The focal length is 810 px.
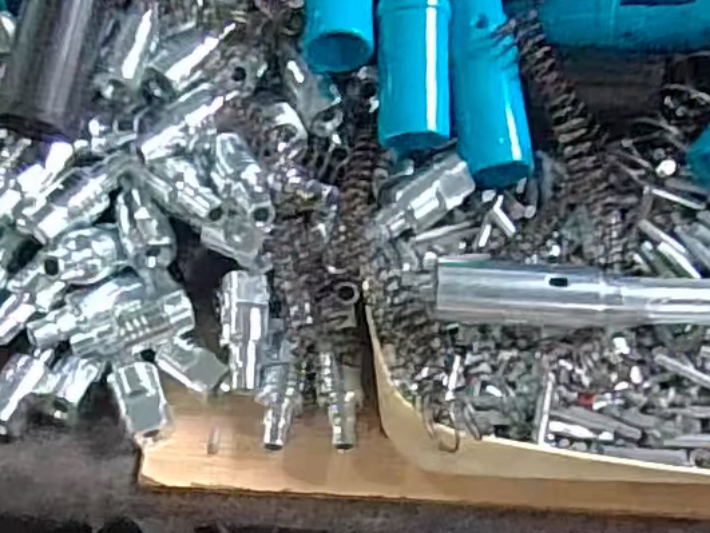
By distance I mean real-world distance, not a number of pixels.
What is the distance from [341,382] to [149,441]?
3.41 inches

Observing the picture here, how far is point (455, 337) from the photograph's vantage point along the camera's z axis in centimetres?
32.7

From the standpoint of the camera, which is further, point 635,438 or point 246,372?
point 246,372

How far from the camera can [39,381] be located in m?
0.35

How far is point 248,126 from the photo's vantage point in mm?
375

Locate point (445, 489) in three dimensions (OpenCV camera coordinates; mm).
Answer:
(38, 97, 342)

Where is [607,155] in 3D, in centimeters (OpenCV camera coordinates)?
(10.8, -4.6, 36.1)

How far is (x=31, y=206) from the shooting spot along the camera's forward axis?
1.141 feet

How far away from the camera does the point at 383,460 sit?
343 millimetres

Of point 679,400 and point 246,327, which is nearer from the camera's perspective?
point 679,400

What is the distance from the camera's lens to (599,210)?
35.2 centimetres

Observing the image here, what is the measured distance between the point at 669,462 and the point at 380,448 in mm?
114

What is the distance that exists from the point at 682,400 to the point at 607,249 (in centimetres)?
6.9

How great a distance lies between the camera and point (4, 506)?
0.34 metres

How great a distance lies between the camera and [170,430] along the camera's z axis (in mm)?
338

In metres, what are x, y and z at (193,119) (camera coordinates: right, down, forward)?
(-0.071, -0.062, 0.356)

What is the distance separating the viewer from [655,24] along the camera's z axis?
1.225 feet

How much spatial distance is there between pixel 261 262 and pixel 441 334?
8.5cm

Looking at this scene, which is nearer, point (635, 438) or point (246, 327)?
point (635, 438)

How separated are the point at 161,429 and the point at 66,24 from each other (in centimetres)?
17.1

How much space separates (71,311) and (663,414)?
24.9 centimetres
